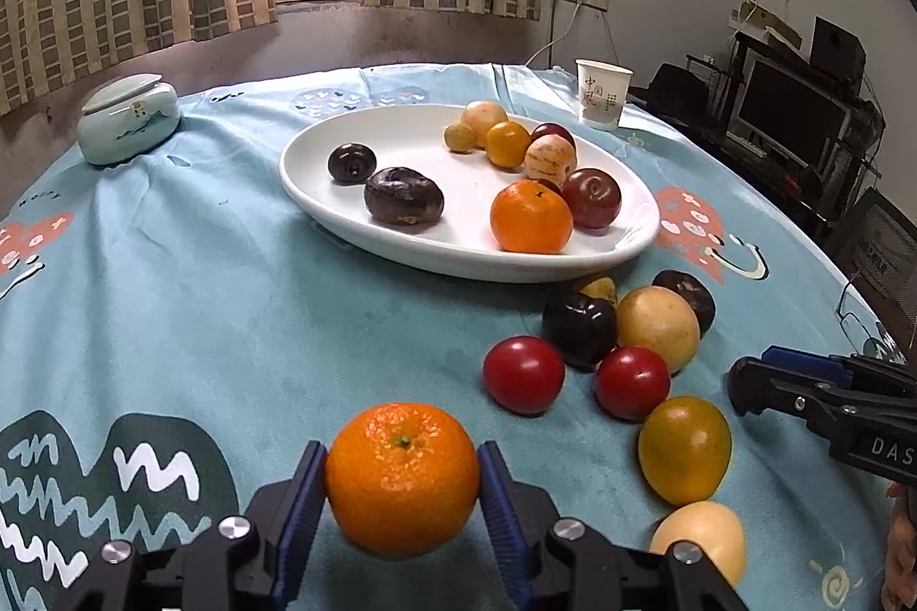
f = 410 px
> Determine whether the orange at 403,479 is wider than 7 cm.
No
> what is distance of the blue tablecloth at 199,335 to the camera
18.3 cm
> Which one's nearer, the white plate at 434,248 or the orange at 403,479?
The orange
